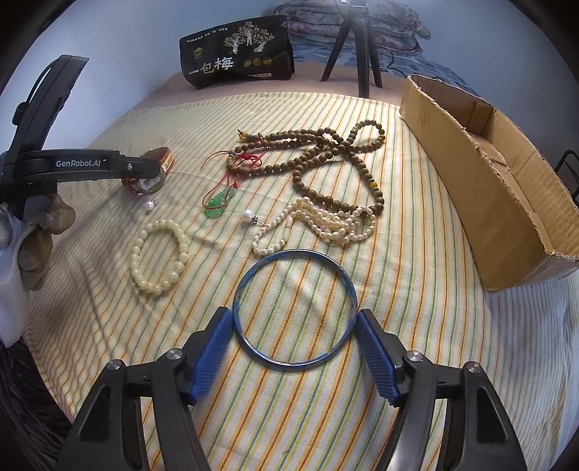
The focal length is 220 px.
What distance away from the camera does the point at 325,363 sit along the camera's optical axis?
10.6 cm

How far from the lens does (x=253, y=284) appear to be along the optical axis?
13.1 centimetres

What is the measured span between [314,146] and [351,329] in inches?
6.52

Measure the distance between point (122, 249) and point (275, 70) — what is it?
40.2 cm

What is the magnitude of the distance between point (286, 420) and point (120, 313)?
0.445 feet

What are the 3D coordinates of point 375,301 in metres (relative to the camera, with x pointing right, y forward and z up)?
(0.049, 0.121, -0.029)

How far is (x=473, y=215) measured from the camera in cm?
12.2

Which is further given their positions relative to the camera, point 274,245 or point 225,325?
point 274,245

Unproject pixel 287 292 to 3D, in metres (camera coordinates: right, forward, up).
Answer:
(-0.002, 0.127, -0.024)

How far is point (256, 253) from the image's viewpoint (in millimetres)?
142

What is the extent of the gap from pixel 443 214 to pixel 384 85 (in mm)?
360

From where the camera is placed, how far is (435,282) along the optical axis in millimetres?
122

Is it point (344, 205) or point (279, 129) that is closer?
point (344, 205)

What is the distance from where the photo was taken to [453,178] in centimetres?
14.3

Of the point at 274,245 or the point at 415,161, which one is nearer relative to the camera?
the point at 274,245

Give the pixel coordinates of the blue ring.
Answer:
[294, 308]

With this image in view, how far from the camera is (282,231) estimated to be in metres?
0.148

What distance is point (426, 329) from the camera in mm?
109
